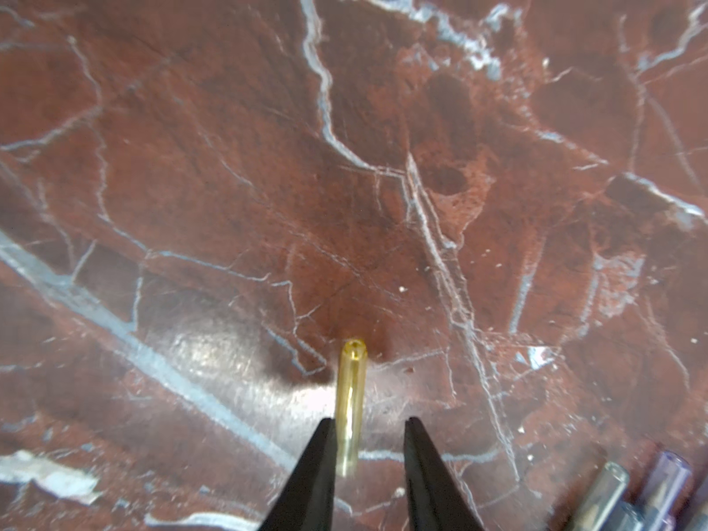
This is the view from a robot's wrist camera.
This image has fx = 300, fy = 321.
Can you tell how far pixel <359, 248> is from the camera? 10.1 cm
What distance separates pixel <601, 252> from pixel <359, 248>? 9.5 cm
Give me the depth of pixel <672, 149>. 10.5 cm
